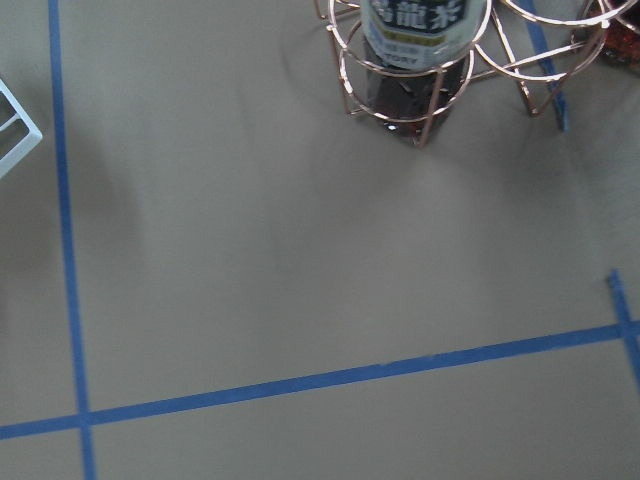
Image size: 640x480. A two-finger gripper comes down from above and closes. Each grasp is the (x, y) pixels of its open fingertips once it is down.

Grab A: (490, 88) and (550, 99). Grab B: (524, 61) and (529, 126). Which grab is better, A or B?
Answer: B

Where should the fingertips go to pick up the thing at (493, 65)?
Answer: [[516, 121], [523, 66]]

